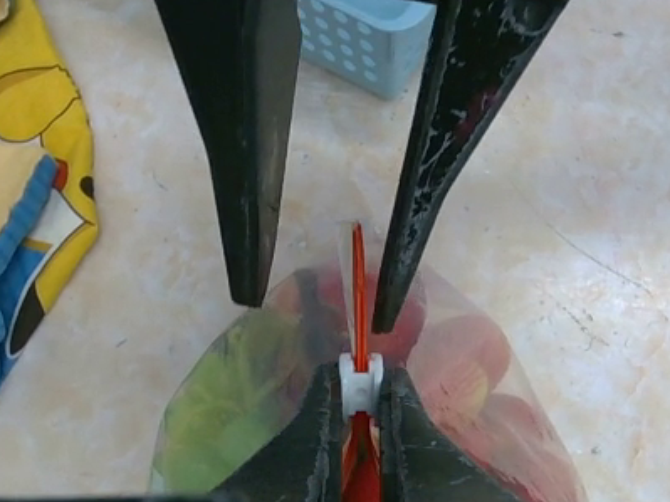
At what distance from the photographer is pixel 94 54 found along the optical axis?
45.3 centimetres

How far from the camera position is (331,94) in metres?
0.425

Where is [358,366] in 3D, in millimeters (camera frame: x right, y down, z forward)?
(5, 24, 135)

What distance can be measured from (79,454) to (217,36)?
1.054ft

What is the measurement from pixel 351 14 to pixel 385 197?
0.106 metres

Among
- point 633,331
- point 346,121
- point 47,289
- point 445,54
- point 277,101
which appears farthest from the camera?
point 346,121

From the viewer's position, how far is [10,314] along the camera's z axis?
1.249 feet

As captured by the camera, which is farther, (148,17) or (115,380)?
(148,17)

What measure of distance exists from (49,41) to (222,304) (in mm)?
209

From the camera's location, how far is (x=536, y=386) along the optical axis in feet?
1.161

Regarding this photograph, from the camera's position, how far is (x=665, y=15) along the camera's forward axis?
16.59 inches

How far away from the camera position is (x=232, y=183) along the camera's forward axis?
12.9 centimetres

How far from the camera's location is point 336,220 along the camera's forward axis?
39.7 centimetres

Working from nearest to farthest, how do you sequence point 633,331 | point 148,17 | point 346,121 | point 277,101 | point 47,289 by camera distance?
point 277,101 < point 633,331 < point 47,289 < point 346,121 < point 148,17

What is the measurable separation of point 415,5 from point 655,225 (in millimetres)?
186

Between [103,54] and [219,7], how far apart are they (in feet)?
1.251

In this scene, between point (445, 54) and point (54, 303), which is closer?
point (445, 54)

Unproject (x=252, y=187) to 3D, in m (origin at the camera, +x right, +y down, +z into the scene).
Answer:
(-0.016, -0.012, 0.131)

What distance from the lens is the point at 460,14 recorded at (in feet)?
0.335

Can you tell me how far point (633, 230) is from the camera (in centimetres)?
37.7

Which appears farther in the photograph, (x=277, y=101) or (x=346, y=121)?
(x=346, y=121)

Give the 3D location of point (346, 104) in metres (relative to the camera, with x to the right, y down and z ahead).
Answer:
(0.008, -0.092, 0.422)

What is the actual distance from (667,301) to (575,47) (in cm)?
17.2
